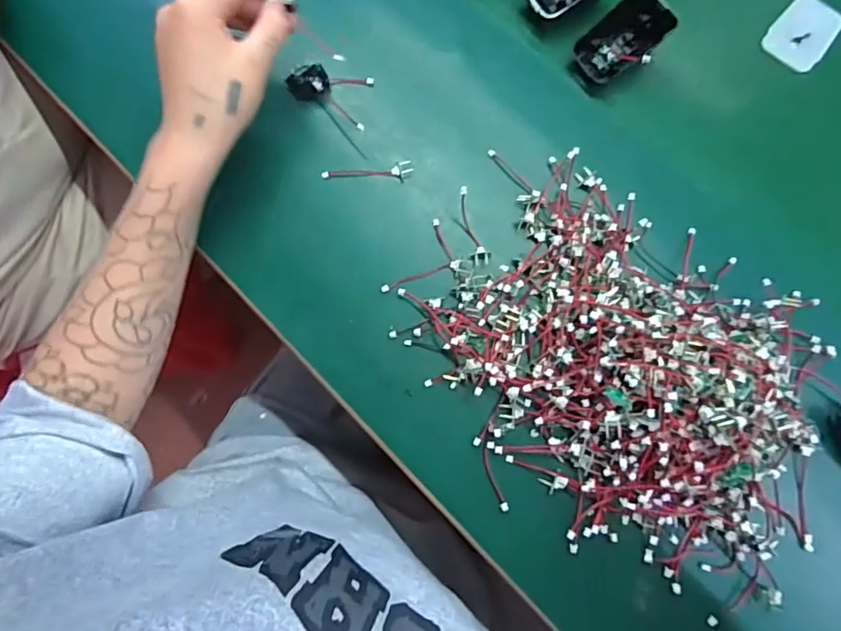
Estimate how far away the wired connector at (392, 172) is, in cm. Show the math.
Edge pixels: (322, 179), (413, 168)
Physical size ≈ 7.0 cm
Apparent size = √((413 - 322)² + (179 - 168)²) = 92 px
Focal length ≈ 510 px
Depth = focal length × physical size / apparent size = 510 × 7.0 / 92 = 38.8 cm
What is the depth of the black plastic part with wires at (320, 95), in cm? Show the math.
Edge pixels: (285, 85), (366, 156)
Physical size ≈ 8.3 cm
Apparent size = √((366 - 285)² + (156 - 85)²) = 108 px
Depth = focal length × physical size / apparent size = 510 × 8.3 / 108 = 39.2 cm
